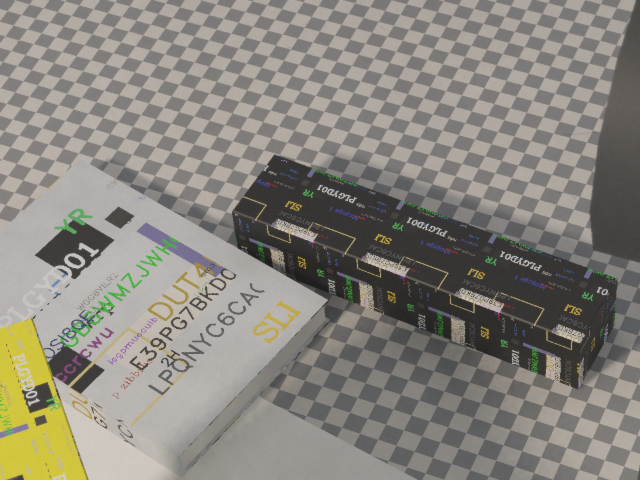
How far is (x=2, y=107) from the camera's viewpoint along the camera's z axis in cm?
118.5

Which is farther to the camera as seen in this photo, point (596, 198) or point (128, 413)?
point (128, 413)

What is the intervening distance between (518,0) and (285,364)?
0.30m

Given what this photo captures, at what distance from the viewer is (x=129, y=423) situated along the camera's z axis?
1.01 metres

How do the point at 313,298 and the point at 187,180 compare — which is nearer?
the point at 313,298

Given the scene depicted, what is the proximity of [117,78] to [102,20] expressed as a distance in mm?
52

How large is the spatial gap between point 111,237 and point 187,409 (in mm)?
125

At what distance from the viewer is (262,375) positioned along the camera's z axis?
3.384 feet

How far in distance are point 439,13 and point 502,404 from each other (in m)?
0.29

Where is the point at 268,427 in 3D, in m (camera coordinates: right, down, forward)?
(-0.026, 0.095, 1.021)

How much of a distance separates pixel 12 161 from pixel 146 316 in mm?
161

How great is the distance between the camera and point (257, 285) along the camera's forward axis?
3.475ft

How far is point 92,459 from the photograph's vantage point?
1.02m

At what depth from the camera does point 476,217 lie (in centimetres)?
110.4

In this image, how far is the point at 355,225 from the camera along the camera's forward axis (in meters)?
1.05

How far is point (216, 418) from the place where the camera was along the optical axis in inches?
39.82

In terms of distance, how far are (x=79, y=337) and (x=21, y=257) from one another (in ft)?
0.22

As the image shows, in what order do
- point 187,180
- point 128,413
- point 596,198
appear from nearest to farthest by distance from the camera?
point 596,198 < point 128,413 < point 187,180

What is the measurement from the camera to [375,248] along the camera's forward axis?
1.04m

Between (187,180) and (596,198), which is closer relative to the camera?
(596,198)

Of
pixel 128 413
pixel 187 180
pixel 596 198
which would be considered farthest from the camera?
pixel 187 180

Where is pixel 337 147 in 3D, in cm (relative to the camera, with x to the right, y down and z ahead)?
(1.0, -5.3, 114.5)

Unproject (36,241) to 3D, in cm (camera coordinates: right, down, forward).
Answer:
(-15.4, 0.1, 109.0)
